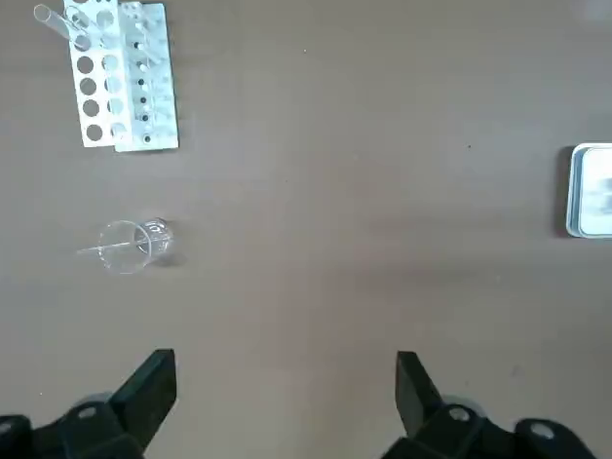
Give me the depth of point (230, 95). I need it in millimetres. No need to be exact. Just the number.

605

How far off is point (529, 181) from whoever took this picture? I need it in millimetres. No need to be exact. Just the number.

613

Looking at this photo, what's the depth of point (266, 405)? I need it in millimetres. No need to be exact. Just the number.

665

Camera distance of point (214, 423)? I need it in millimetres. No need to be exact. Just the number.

671

